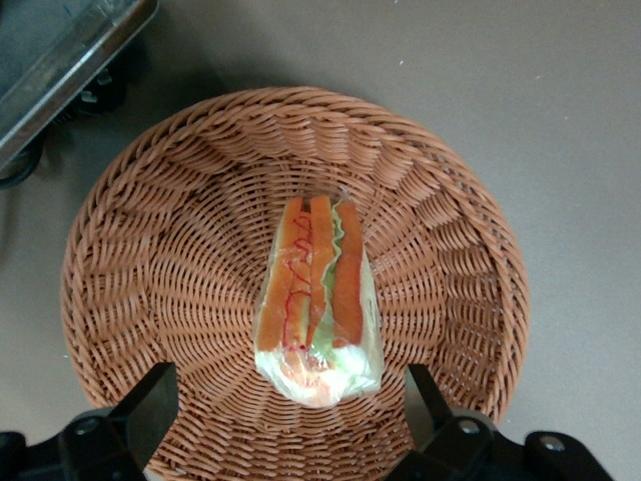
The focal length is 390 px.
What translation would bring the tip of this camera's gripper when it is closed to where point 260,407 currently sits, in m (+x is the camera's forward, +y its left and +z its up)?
(0.140, 0.037, -0.074)

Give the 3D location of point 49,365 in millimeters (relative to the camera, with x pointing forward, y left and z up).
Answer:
(323, 229, -100)

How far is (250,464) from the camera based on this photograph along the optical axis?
0.967ft

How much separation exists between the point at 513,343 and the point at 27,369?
37.8 centimetres

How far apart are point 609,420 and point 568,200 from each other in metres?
0.183

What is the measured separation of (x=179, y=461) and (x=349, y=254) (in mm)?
208

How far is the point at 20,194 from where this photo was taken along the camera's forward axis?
11.34 inches

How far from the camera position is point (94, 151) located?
27.7 centimetres

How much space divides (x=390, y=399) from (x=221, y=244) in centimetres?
17.2

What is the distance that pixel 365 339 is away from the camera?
0.164 meters

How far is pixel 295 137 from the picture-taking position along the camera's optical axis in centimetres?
23.5

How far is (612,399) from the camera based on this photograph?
0.303m

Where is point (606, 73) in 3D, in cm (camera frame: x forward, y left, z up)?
(24.8, -18.1, 11.0)

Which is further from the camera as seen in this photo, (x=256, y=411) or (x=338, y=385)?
(x=256, y=411)

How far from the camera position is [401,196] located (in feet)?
0.846

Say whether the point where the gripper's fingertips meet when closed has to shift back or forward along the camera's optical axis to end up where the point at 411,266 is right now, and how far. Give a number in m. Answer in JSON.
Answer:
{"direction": "forward", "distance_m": 0.105}

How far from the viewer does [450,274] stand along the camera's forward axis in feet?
0.876

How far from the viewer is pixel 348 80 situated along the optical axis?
256mm

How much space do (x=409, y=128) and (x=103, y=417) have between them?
0.185 metres

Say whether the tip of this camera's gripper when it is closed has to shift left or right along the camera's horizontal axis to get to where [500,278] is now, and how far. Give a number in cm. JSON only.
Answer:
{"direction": "right", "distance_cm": 11.4}

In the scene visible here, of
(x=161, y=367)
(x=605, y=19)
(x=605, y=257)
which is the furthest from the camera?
(x=605, y=257)

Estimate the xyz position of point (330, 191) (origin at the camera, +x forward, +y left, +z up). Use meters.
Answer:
(0.258, -0.004, 0.036)

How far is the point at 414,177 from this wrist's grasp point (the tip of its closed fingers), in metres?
0.133

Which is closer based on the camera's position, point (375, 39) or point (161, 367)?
point (161, 367)

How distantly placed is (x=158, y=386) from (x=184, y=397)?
19.1cm

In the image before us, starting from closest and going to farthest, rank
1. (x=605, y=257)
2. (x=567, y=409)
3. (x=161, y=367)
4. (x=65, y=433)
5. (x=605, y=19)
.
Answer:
(x=65, y=433) < (x=161, y=367) < (x=605, y=19) < (x=605, y=257) < (x=567, y=409)

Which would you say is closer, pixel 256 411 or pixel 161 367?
pixel 161 367
